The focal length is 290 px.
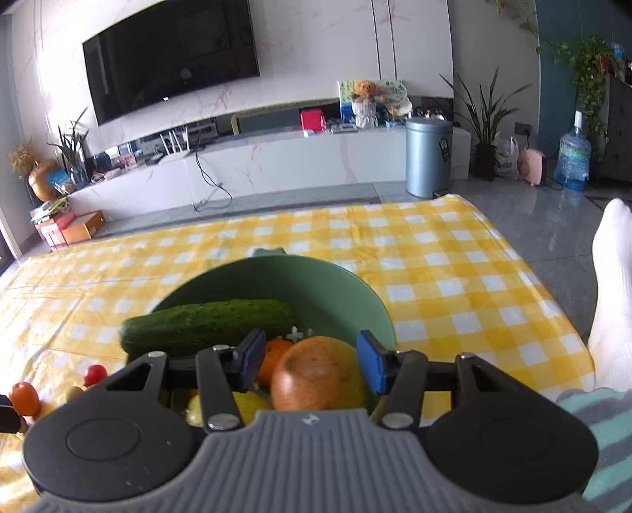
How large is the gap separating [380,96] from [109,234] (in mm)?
1902

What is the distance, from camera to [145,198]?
1.69 m

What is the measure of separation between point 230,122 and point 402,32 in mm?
1237

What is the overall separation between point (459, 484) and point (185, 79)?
1965 millimetres

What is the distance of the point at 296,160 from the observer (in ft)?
5.19

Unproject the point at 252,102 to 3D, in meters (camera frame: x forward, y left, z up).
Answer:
(1.603, 0.363, 1.010)

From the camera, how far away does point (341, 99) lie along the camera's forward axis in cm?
157.5

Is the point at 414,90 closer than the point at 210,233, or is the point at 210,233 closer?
the point at 210,233

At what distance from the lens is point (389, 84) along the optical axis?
1.49m

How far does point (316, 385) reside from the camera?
13.4 centimetres

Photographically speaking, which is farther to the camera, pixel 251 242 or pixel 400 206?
pixel 400 206

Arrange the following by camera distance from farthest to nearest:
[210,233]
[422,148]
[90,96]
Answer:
[90,96]
[422,148]
[210,233]

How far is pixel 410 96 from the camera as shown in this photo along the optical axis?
1554 millimetres

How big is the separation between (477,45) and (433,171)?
1.06 m

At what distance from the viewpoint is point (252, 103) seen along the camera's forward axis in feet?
5.27

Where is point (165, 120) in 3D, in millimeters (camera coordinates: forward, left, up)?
(1630, 972, 974)

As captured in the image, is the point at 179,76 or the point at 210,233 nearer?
the point at 210,233

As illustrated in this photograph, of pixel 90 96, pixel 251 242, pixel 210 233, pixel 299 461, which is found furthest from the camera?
pixel 90 96

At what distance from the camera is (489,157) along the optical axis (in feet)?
5.00

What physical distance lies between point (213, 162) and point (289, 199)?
507mm

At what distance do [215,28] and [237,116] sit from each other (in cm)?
61.8

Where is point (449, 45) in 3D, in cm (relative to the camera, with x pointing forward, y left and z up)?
(131.9, -86.3, 138.1)

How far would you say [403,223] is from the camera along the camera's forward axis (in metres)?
0.45
